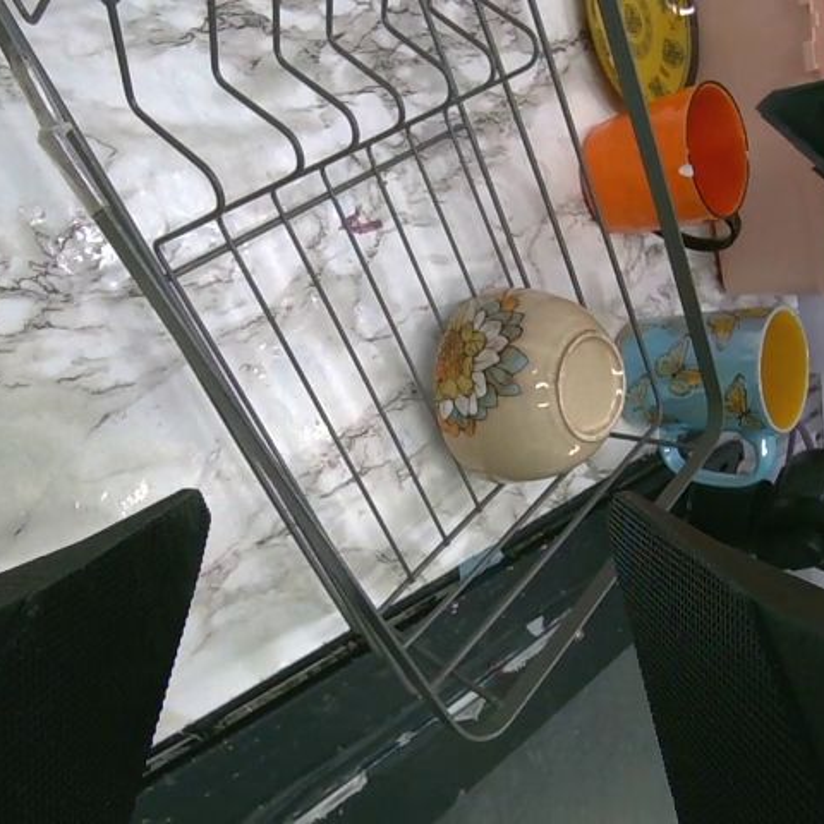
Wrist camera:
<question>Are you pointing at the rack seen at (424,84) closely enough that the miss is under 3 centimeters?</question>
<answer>no</answer>
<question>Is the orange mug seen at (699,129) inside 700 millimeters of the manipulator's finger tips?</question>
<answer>yes</answer>
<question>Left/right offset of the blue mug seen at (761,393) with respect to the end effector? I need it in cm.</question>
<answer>Just about 21.3 centimeters to the right.</answer>
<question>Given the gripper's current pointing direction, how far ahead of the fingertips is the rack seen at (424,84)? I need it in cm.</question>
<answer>Around 31.1 centimeters to go.</answer>
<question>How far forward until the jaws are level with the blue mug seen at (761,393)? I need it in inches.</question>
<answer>Approximately 8.0 inches.</answer>
